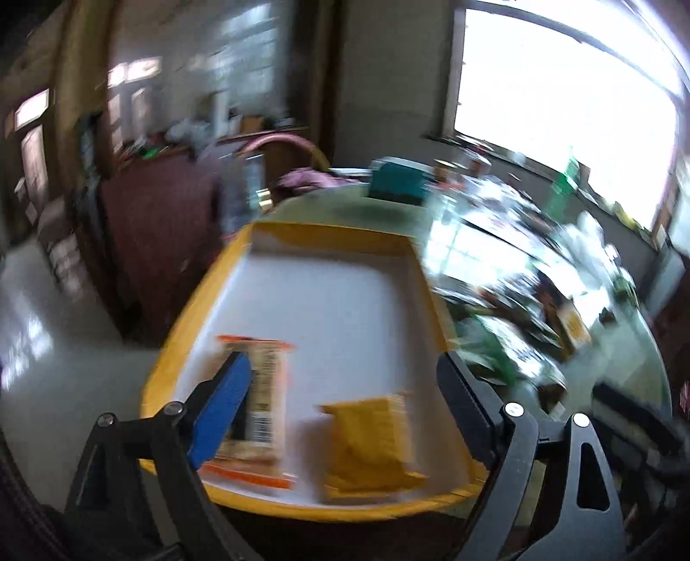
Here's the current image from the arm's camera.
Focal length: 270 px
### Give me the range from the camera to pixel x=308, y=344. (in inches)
9.4

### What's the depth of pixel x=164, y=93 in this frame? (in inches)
30.6

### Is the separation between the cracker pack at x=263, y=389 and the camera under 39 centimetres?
Yes

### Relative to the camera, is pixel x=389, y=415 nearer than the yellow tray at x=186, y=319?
Yes

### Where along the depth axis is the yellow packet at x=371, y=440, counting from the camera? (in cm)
14.5

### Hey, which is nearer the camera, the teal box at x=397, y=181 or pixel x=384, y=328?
pixel x=384, y=328

